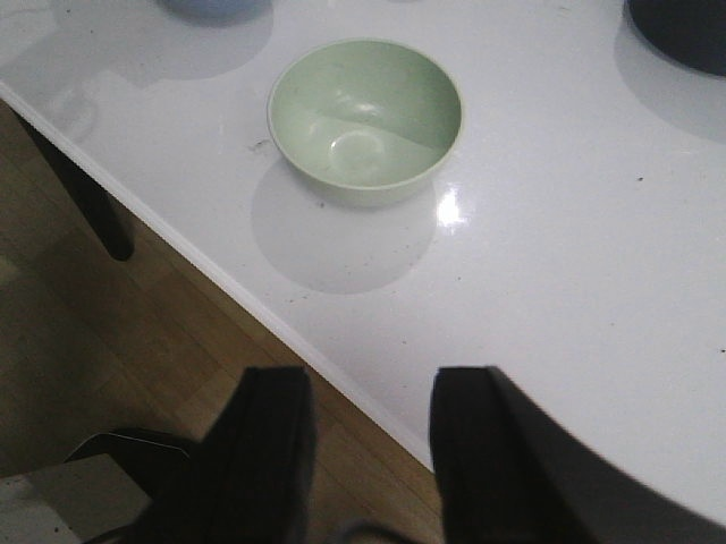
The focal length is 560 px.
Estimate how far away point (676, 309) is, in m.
0.38
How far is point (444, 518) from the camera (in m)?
0.09
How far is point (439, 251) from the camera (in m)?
0.40
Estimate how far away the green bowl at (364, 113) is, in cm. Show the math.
Real size ≈ 12.4 cm
Opposite edges: (294, 63), (435, 168)
Size in the image = sqrt((435 - 294)^2 + (168 - 63)^2) = 176 px
Depth = focal length * real size / size in the image = 560 * 12.4 / 176 = 39.5 cm
